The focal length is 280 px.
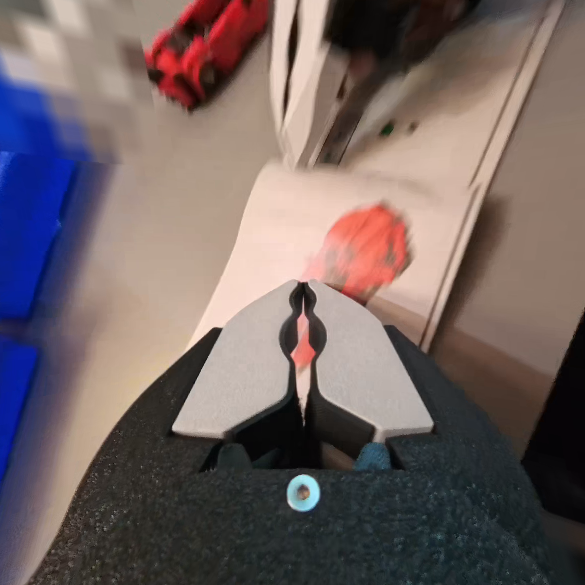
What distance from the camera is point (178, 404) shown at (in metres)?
0.071

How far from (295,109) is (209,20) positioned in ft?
0.686

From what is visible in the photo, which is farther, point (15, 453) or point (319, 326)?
point (15, 453)

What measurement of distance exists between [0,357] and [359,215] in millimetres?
267

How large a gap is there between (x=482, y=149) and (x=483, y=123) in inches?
0.66

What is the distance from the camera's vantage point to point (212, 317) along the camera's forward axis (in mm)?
184

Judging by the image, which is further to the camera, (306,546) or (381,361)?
(381,361)

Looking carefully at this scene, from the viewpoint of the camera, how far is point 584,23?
140 mm

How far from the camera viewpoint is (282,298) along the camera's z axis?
4.38 inches

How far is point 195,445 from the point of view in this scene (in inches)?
2.42

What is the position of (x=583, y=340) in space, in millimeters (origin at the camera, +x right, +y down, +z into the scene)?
(119, 20, 106)

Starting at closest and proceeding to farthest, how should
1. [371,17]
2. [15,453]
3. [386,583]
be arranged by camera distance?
[386,583] → [371,17] → [15,453]

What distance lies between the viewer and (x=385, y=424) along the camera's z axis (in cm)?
6.3

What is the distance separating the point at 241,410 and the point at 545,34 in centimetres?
23.8

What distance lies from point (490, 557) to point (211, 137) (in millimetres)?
277

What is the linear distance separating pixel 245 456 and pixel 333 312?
58 mm

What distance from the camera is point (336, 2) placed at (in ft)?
0.368

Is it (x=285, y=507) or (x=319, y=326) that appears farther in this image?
(x=319, y=326)

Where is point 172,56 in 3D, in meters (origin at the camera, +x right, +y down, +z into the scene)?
(-0.098, -0.193, 0.238)

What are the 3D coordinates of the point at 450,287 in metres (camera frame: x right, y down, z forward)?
(0.074, -0.002, 0.126)

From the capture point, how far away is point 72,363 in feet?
0.742

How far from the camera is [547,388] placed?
4.20 inches

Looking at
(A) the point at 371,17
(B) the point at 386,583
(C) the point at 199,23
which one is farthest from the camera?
(C) the point at 199,23
